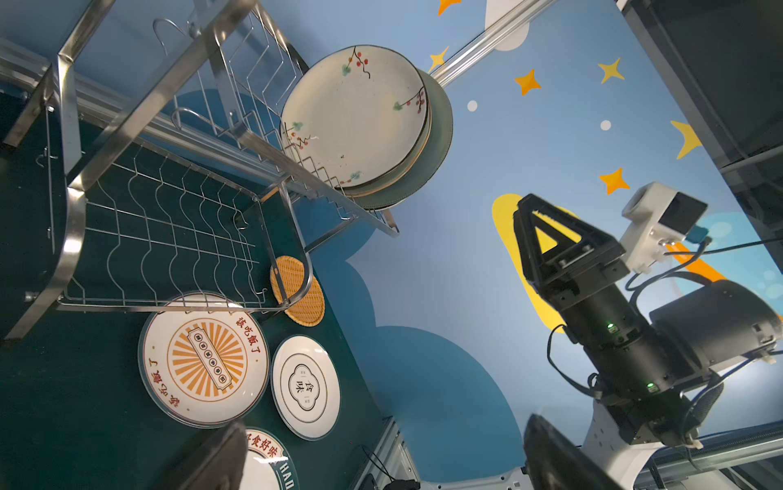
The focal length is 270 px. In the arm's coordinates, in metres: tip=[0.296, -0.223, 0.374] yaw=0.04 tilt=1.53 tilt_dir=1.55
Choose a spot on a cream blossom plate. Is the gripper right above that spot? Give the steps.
Cream blossom plate: pixel (356, 119)
Where the gripper would land: below the image
Error right in the image ≈ -0.074 m
Error up in the image ≈ 0.345 m
Image right, in the arm's axes = (cos(yaw), sin(yaw)) = (cos(0.04), sin(0.04)) = (0.999, 0.040)
Image up, in the arm's axes = (-sin(yaw), cos(yaw)) = (-0.040, 0.999)
Move = error right × image right + error up × image up = -0.074 × (0.999, 0.040) + 0.345 × (-0.040, 0.999) = (-0.088, 0.342) m
New position = tip + move = (0.296, -0.223) + (-0.088, 0.342) = (0.208, 0.119) m
Distance to move = √((-0.088)² + 0.342²) = 0.353 m
Lined up (within 0.02 m)? 0.353 ≥ 0.02, so no
